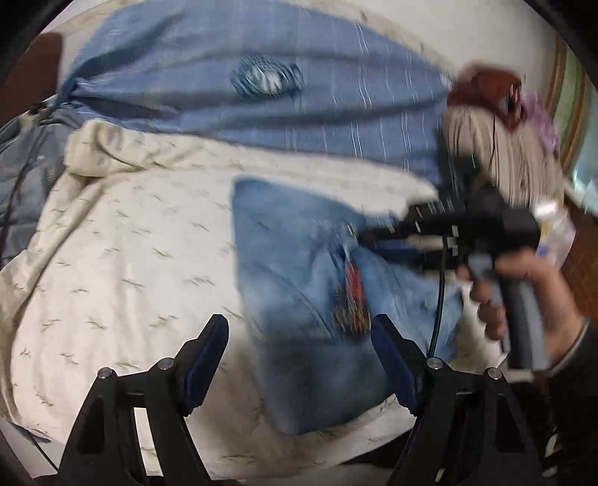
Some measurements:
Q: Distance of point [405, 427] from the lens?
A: approximately 153 mm
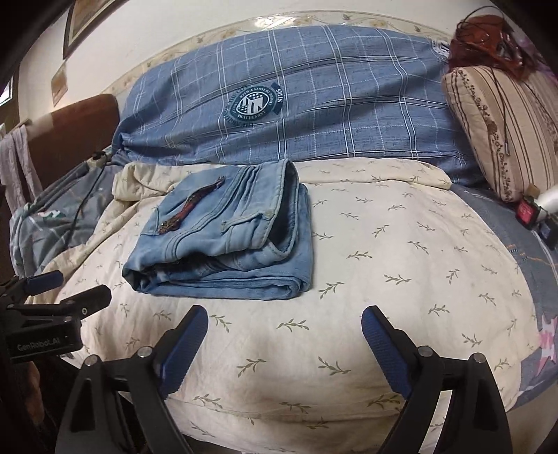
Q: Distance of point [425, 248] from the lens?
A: approximately 206 mm
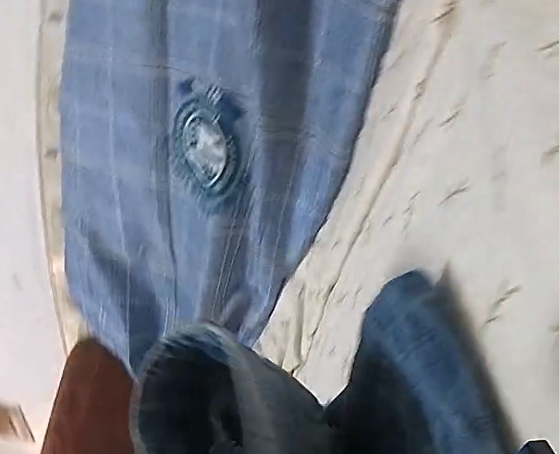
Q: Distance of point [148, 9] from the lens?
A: approximately 522 mm
